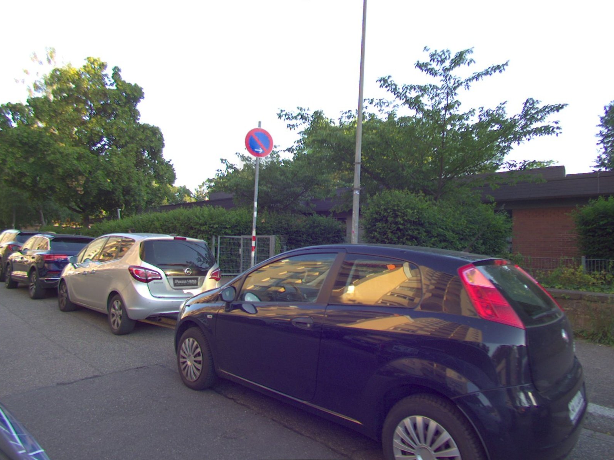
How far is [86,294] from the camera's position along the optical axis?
6757mm

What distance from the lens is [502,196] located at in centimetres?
1550

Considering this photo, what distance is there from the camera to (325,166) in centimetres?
1285

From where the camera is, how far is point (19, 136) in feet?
70.8

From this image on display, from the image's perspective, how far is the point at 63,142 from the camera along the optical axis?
23.0 meters

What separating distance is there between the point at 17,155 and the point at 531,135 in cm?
2588

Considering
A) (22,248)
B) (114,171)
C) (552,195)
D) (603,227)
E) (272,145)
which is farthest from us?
(114,171)

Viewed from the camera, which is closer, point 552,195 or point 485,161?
point 485,161

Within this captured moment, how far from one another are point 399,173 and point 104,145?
24058mm

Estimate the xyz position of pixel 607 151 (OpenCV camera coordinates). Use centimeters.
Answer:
(3193, -815, 4053)

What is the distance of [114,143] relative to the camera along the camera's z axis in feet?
81.6

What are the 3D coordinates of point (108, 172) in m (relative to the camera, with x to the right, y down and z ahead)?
(-11.47, -3.24, 22.21)

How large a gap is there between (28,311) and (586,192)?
16.8 meters

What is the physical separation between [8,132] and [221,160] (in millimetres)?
13389

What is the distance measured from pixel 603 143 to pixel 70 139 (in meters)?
52.2

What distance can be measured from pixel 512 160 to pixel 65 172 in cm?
2207

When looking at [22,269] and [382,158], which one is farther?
[382,158]

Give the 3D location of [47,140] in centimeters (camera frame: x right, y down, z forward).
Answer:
(-1517, -507, 2243)

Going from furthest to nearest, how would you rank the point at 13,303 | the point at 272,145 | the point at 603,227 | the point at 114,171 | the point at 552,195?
the point at 114,171, the point at 552,195, the point at 603,227, the point at 13,303, the point at 272,145

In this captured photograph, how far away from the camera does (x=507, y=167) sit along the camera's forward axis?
10.9 m

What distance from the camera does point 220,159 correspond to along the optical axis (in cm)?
1743

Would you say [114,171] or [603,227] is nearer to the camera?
[603,227]

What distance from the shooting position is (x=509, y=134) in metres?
9.97
